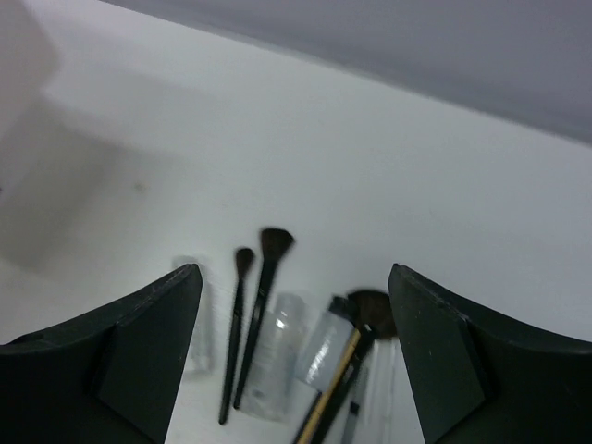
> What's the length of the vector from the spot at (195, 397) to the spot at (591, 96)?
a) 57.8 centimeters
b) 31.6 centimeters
a)
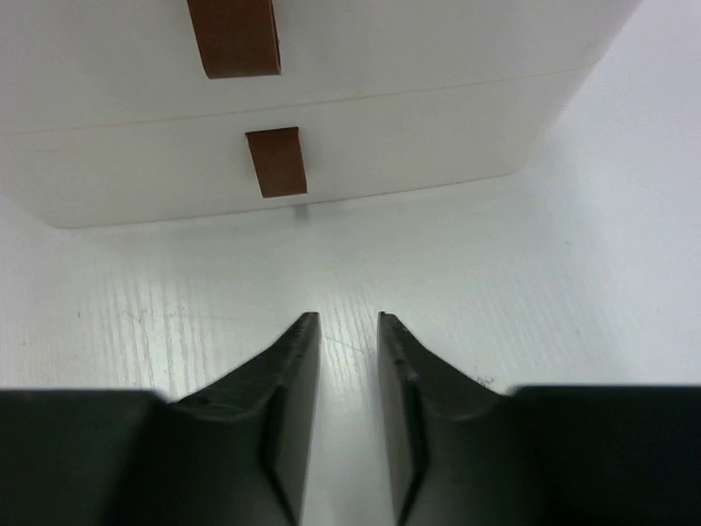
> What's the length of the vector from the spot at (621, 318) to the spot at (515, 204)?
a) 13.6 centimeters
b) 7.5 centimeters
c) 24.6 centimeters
b)
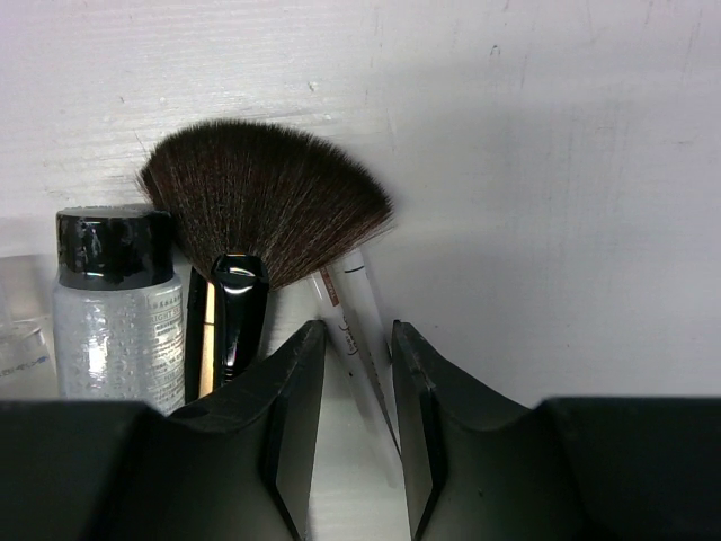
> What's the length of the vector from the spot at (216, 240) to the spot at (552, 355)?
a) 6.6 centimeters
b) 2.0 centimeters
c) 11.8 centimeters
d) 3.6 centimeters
c)
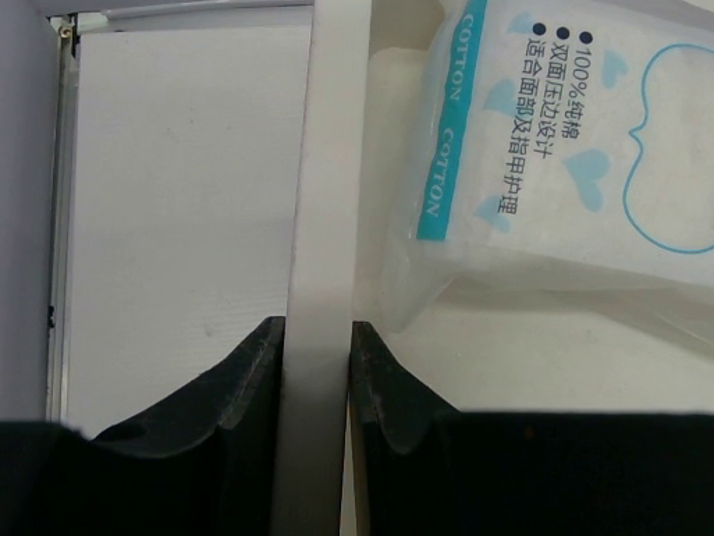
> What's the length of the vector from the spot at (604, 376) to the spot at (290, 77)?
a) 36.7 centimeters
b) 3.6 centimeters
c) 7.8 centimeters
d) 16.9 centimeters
a)
